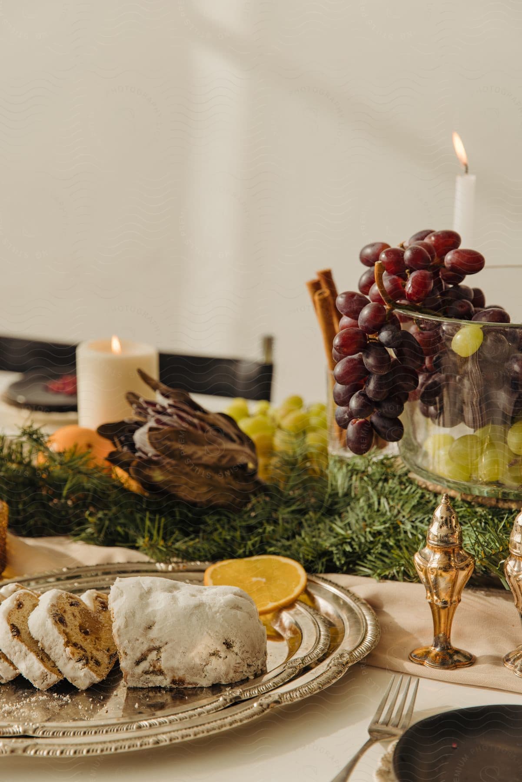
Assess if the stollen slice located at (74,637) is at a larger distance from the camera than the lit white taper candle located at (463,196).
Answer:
No.
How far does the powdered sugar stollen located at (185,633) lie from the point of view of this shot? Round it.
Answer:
73 cm.
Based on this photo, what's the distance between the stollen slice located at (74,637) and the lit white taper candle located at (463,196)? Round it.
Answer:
49 cm.
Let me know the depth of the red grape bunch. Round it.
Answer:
83 cm.
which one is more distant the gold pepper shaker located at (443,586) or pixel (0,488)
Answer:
Pixel (0,488).
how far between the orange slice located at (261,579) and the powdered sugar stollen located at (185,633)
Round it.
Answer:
14 cm.
